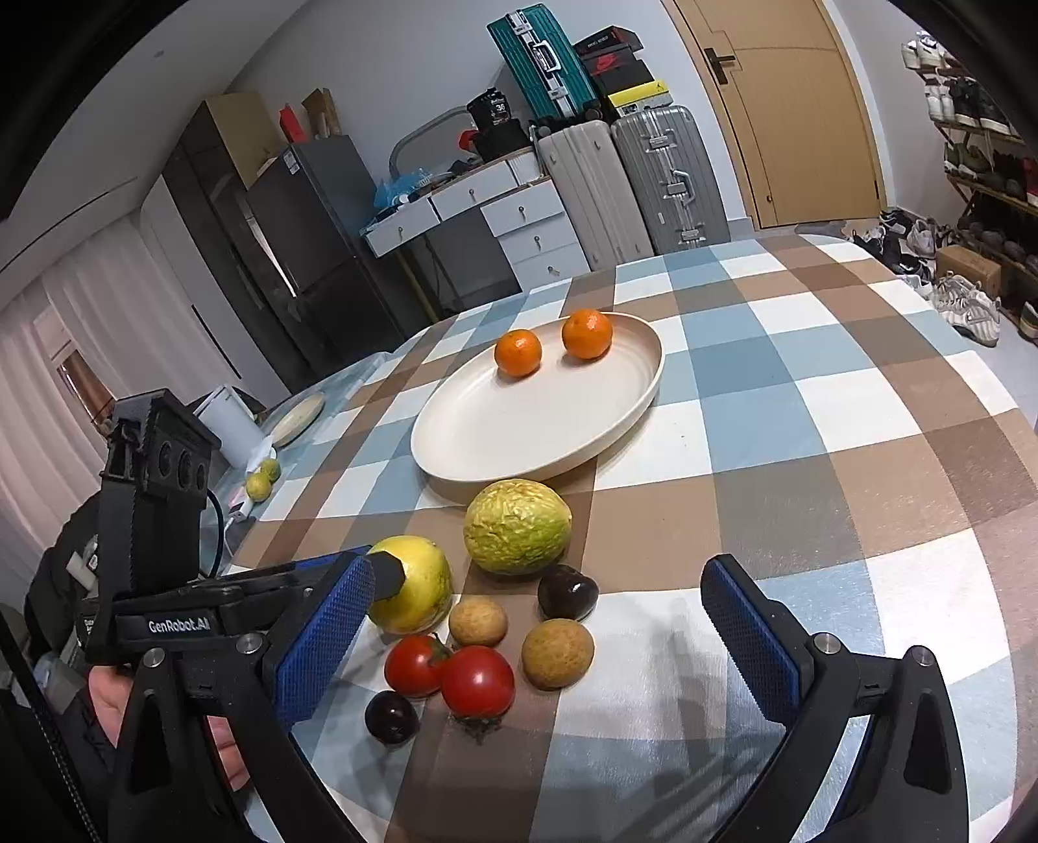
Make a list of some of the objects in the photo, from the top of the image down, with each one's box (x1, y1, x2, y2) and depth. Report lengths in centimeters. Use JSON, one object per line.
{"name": "silver suitcase", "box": [611, 106, 730, 254], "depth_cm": 118.4}
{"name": "silver suitcase", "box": [538, 121, 655, 270], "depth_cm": 130.6}
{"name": "black refrigerator", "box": [247, 136, 431, 370], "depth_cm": 153.6}
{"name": "white drawer desk", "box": [365, 150, 589, 291], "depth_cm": 149.3}
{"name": "white oval plate", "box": [411, 313, 664, 483], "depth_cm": 31.2}
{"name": "white oval plate", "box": [271, 392, 325, 448], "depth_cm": 86.8}
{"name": "dark purple grape", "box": [538, 564, 599, 621], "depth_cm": 15.5}
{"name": "red tomato", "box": [384, 635, 450, 697], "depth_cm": 14.7}
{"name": "red tomato", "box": [441, 645, 515, 718], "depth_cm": 13.1}
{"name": "dark purple grape", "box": [365, 691, 419, 746], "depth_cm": 13.5}

